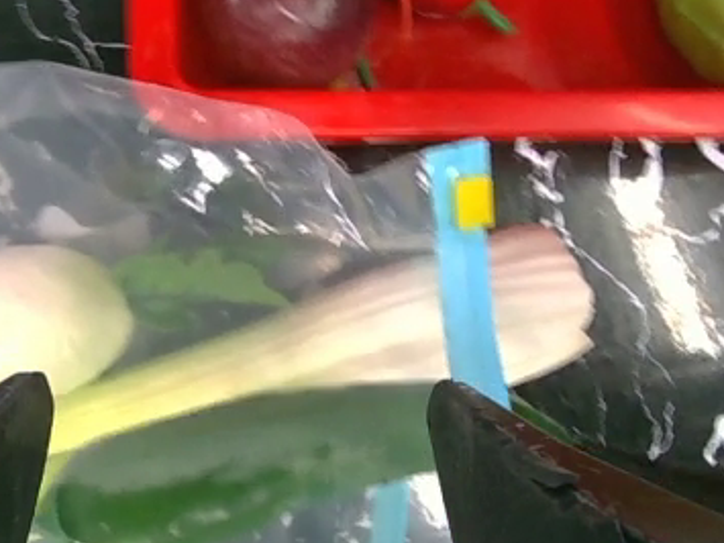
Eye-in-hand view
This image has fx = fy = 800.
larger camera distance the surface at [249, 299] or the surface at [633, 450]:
The surface at [633, 450].
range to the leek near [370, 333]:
10.4in.
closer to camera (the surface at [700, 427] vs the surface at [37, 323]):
The surface at [37, 323].
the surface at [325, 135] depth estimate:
9.1in.
